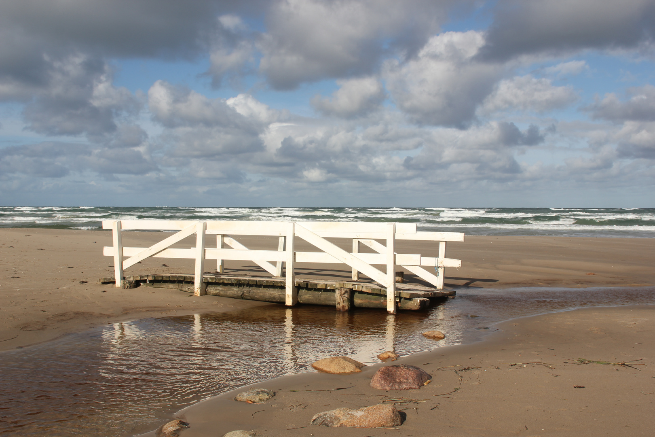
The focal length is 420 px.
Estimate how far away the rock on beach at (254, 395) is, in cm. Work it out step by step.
Edges: (236, 395), (274, 395)
Physical size ≈ 33.0 cm
Size in pixels = 274 − 236 = 38 px
Distance from the camera = focal length × physical size ÷ size in pixels = 420 × 33.0 ÷ 38 = 364.7 cm
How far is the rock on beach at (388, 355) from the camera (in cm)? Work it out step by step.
Edges: (377, 357), (399, 355)
Physical size ≈ 25.5 cm
Size in pixels = √((399 − 377)² + (357 − 355)²) = 22 px
Distance from the camera = focal length × physical size ÷ size in pixels = 420 × 25.5 ÷ 22 = 486.8 cm
